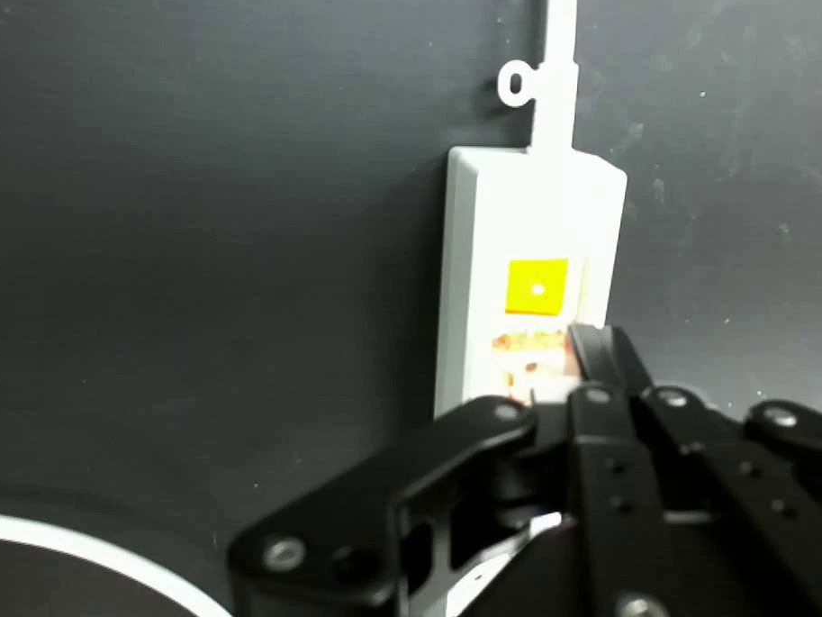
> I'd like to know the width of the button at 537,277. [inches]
0.8 in.
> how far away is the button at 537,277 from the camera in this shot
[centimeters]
22.0 cm.
